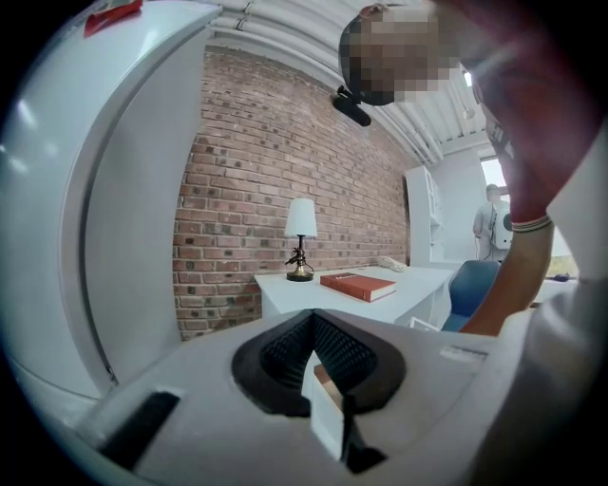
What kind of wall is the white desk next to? The white desk is next to a brick wall.
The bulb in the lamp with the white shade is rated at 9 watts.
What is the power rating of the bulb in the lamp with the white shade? The bulb is rated at 9 watts.
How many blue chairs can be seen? One blue chair
Check whether the brick wall @ 256,162 lies at a greater depth than the point at 388,187. Return a boolean. false
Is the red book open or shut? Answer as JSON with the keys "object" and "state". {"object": "red book", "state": "shut"}
Can you tell if the lamp @ 300,233 is more than 1100 millimetres away from the camera? Return a boolean. false
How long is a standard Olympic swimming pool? 50 metres
